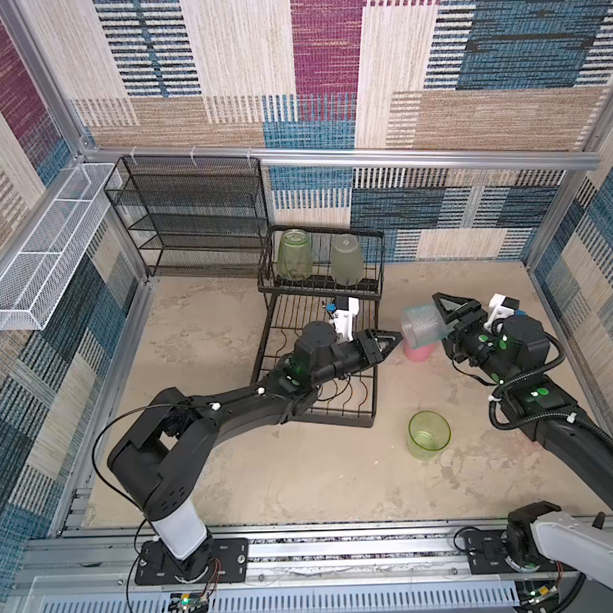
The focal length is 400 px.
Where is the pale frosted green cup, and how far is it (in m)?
(347, 248), 0.856 m
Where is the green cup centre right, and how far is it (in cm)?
(429, 432), 89.5 cm
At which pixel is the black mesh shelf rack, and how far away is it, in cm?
(189, 215), 112.8 cm
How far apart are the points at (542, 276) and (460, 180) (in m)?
0.423
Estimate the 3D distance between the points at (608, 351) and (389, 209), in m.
0.640
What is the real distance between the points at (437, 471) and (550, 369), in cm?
37.3
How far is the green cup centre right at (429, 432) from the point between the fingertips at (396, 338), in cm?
25.1
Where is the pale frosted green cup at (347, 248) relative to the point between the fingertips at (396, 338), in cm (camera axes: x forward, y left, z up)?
5.2, 9.4, 18.5
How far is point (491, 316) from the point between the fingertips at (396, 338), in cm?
18.1
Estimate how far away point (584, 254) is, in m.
1.024
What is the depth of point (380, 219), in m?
1.161
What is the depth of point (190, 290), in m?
1.186
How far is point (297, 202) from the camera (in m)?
1.111
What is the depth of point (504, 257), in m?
1.270
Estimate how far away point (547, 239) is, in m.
1.189
